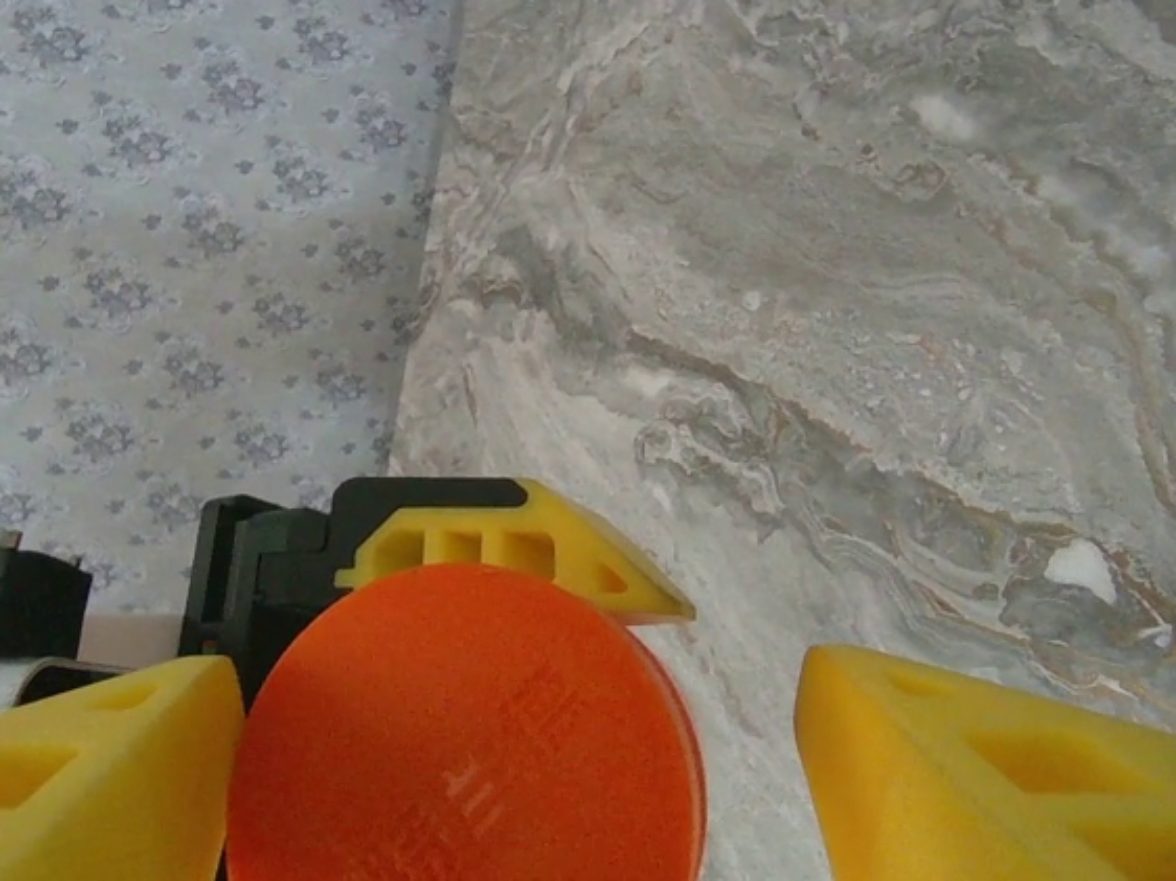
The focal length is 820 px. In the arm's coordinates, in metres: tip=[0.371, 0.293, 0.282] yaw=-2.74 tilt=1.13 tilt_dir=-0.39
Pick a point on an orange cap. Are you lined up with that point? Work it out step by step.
Orange cap: at (463, 723)
Spot straight below the gripper: (520, 689)
Error right in the picture ~ 0.003 m
Error up in the picture ~ -0.002 m
Picture right, in the arm's axes = (cos(yaw), sin(yaw)) = (cos(-2.74), sin(-2.74)) = (-0.920, -0.391)
Picture up, in the arm's axes = (-sin(yaw), cos(yaw)) = (0.391, -0.920)
Move = error right * picture right + error up * picture up = 0.003 * (-0.920, -0.391) + (-0.002) * (0.391, -0.920) = (-0.004, 0.001) m
Goal = tip + move = (0.371, 0.293) + (-0.004, 0.001) = (0.367, 0.294) m
Length of the move = sqrt((-0.004)**2 + 0.001**2) = 0.004 m
Lined up (within 0.02 m)? 0.004 < 0.02, so yes
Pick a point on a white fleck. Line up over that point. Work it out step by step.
White fleck: at (942, 118)
Spot straight below the gripper: (520, 689)
Error right in the picture ~ -0.061 m (measured parallel to the ground, though from here the point appears right of the landing spot)
Error up in the picture ~ 0.193 m
Picture right, in the arm's axes = (cos(yaw), sin(yaw)) = (cos(-2.74), sin(-2.74)) = (-0.920, -0.391)
Picture up, in the arm's axes = (-sin(yaw), cos(yaw)) = (0.391, -0.920)
Move = error right * picture right + error up * picture up = -0.061 * (-0.920, -0.391) + 0.193 * (0.391, -0.920) = (0.132, -0.154) m
Goal = tip + move = (0.371, 0.293) + (0.132, -0.154) = (0.503, 0.139) m
Length of the move = sqrt(0.132**2 + (-0.154)**2) = 0.203 m
Lined up to begin with (within 0.02 m)? 0.203 >= 0.02, so no
